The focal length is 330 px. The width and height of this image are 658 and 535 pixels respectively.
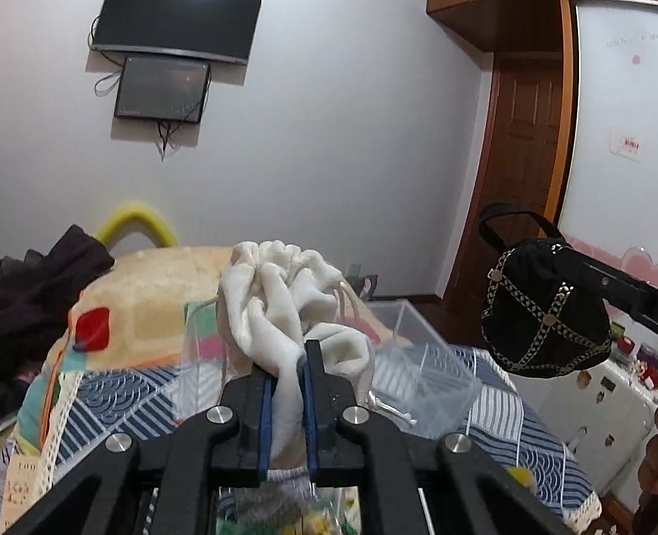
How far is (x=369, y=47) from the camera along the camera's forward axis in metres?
1.551

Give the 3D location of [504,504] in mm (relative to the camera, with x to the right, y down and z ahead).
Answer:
(41, 51, 51)

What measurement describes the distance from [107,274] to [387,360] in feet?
2.103

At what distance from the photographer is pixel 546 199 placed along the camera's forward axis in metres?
1.685

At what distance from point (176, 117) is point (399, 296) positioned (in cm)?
184.1

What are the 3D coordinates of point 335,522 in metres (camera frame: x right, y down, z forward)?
(0.011, 0.179, 0.182)

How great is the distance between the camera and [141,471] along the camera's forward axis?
56 millimetres

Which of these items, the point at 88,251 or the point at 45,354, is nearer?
the point at 45,354

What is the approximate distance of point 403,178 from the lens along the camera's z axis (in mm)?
1981

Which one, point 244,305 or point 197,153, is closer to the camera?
point 244,305

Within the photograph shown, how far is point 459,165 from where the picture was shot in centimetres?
218.3

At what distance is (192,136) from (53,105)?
2.320ft

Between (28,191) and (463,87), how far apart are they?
8.830ft

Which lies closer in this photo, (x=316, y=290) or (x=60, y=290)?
(x=316, y=290)

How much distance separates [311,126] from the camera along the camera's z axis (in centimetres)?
158.5

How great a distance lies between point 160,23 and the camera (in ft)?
3.245

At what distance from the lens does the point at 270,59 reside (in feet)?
4.428

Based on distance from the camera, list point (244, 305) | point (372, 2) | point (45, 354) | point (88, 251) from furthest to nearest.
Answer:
point (372, 2) → point (88, 251) → point (45, 354) → point (244, 305)

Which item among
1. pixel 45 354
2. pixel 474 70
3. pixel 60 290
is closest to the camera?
pixel 45 354

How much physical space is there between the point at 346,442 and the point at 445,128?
2308 millimetres

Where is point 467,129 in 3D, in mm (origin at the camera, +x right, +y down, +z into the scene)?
(1030, -986, 2104)

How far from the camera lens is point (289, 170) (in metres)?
1.620

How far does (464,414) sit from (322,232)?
1616 millimetres
